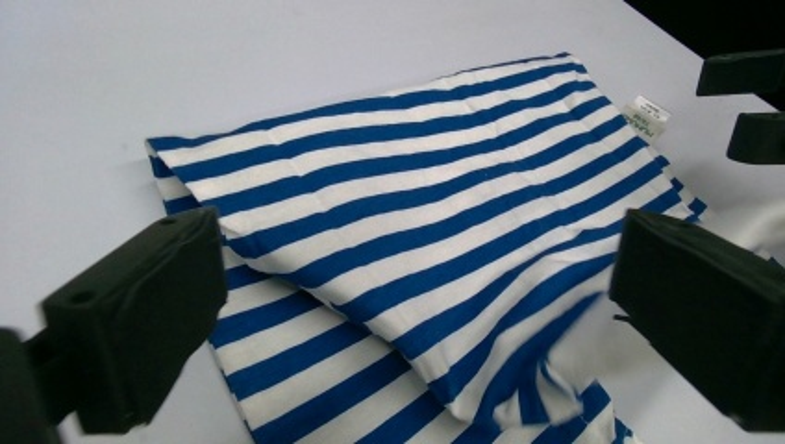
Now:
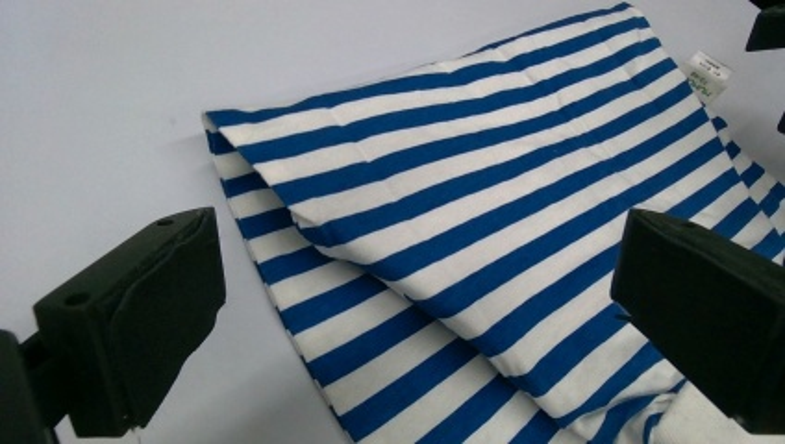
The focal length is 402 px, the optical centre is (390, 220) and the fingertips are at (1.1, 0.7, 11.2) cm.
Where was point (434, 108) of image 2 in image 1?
[372, 128]
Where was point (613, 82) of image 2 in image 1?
[553, 113]
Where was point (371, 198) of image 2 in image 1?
[299, 209]
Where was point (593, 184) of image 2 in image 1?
[518, 206]
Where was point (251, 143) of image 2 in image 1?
[185, 164]
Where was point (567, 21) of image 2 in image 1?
[510, 63]
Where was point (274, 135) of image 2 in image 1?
[208, 156]
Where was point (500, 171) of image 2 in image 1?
[429, 192]
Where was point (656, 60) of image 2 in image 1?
[593, 96]
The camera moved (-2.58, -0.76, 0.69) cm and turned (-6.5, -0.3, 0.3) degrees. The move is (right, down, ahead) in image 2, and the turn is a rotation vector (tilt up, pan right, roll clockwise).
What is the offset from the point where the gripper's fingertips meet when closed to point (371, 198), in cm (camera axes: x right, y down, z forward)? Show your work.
Match in image 1: (299, 209)
Lens distortion: small
Without the rotation = (299, 209) rotated by (6.5, 0.3, -0.3) degrees = (300, 164)
Shift in x = 300 - 371 = -71 px
Pixels from centre = 300 - 390 = -90 px
Depth = (focal length × move right - pixels from centre × move ahead) / shift = (402 × (-2.58) - (-90) × 0.69) / (-71) = (-1037.16 - (-62.1)) / (-71) = -975.06 / (-71) = 13.7 cm
Right of the camera = (x - centre x) × depth / focal length = (371 - 390) × 13.7 / 402 = -0.6 cm
Down from the camera = (y - centre y) × depth / focal length = (198 - 220) × 13.7 / 402 = -0.7 cm
Offset = (right, down, depth) - fingertips = (-0.6, -0.7, 13.7) - (1.1, 0.7, 11.2) = (-1.7, -1.4, 2.5) cm
Would closing now pinch that exact spot? no
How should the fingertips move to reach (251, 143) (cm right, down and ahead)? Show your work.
Match in image 1: (185, 164)
Lens distortion: small
Without the rotation = (185, 164) rotated by (6.5, 0.3, -0.3) degrees = (183, 118)
Shift in x = 183 - 251 = -68 px
Pixels from centre = 183 - 390 = -207 px
Depth = (focal length × move right - pixels from centre × move ahead) / shift = (402 × (-2.58) - (-207) × 0.69) / (-68) = (-1037.16 - (-142.83)) / (-68) = -894.33 / (-68) = 13.2 cm
Right of the camera = (x - centre x) × depth / focal length = (251 - 390) × 13.2 / 402 = -4.6 cm
Down from the camera = (y - centre y) × depth / focal length = (143 - 220) × 13.2 / 402 = -2.5 cm
Offset = (right, down, depth) - fingertips = (-4.6, -2.5, 13.2) - (1.1, 0.7, 11.2) = (-5.7, -3.2, 2.0) cm
Would closing now pinch that exact spot? no
